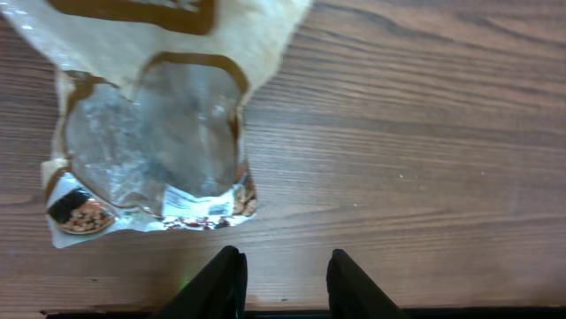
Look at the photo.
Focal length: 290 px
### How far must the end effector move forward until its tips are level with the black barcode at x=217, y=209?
Something like 9.7 centimeters.

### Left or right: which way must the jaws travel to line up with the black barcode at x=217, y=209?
Left, I think.

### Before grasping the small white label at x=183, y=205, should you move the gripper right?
no

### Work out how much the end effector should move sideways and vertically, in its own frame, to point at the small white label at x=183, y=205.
Go 6.7 centimeters left and 4.0 centimeters down.

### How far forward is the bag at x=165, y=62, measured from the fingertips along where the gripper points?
I'd say 6.7 centimeters.

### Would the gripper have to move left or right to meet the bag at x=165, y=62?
Left, no doubt.

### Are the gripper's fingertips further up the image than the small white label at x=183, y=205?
No.

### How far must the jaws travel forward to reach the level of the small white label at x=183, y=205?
8.9 centimeters forward.

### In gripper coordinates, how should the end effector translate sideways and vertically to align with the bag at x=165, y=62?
The sideways and vertical offset from the gripper's axis to the bag at x=165, y=62 is 5.4 centimeters left and 5.4 centimeters up.

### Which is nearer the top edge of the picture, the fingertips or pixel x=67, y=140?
Pixel x=67, y=140 is closer to the top edge than the fingertips.

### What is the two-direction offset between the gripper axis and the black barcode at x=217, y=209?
It's 4.7 centimeters left and 4.9 centimeters down in the gripper's frame.

